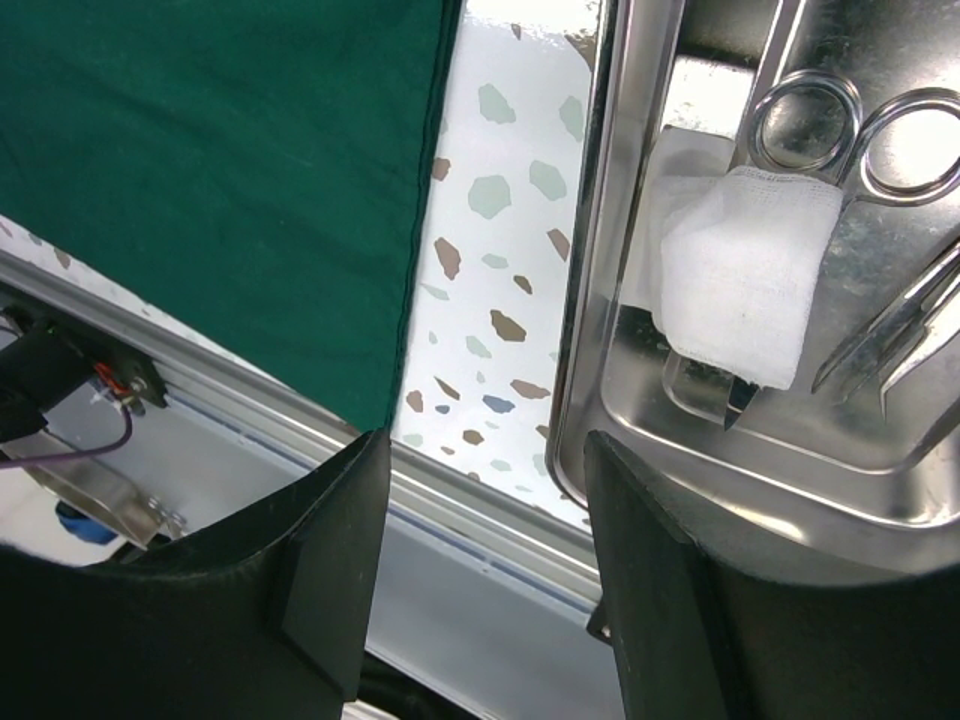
Operator: From the wrist camera view, how far is the scissors located at <845, 165> from the fingertips?
Robot: about 12.1 cm
